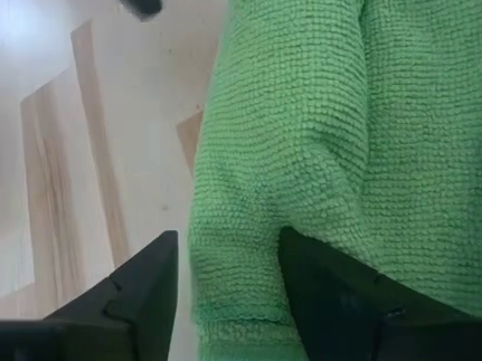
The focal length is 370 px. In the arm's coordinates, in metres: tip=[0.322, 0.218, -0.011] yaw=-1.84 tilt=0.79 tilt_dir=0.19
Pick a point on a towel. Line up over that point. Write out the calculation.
Towel: at (228, 313)
Spot straight below the gripper: (232, 242)
Offset right in the image ≈ -0.003 m
Offset up in the image ≈ -0.019 m
Image right, in the arm's axes = (cos(yaw), sin(yaw)) = (cos(-1.84), sin(-1.84)) = (-0.266, -0.964)
Image up, in the arm's axes = (-sin(yaw), cos(yaw)) = (0.964, -0.266)
Move = offset right × image right + offset up × image up = -0.003 × (-0.266, -0.964) + (-0.019) × (0.964, -0.266) = (-0.018, 0.008) m
Goal = tip + move = (0.322, 0.218) + (-0.018, 0.008) = (0.304, 0.226) m
Length of the move = √((-0.018)² + 0.008²) = 0.01970 m
Lined up before moving (within 0.02 m)? 0.01970 < 0.02, so yes
